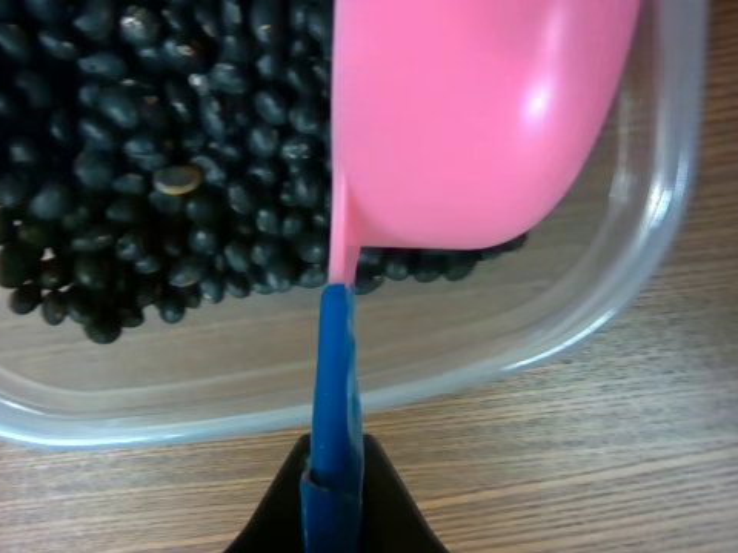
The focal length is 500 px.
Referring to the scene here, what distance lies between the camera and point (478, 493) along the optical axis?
8.25 inches

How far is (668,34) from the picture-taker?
0.157m

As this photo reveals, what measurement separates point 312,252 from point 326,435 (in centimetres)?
6.7

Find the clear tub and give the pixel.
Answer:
(588, 326)

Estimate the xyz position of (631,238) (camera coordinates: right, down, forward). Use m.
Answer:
(0.091, -0.013, 0.178)

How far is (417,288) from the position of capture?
177 millimetres

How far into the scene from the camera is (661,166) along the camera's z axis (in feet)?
0.558

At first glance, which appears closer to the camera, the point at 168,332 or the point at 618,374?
the point at 168,332

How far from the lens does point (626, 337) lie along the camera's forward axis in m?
0.191

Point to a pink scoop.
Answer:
[469, 106]

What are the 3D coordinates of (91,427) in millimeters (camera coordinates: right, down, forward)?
(-105, 57, 181)

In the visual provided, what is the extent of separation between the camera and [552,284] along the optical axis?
181 mm

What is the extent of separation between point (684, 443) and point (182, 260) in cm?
20.9

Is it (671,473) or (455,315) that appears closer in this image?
(455,315)

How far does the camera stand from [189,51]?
0.360ft

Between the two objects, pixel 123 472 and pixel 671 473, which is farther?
pixel 671 473

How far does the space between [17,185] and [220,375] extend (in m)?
0.097

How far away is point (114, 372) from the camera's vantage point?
177 mm
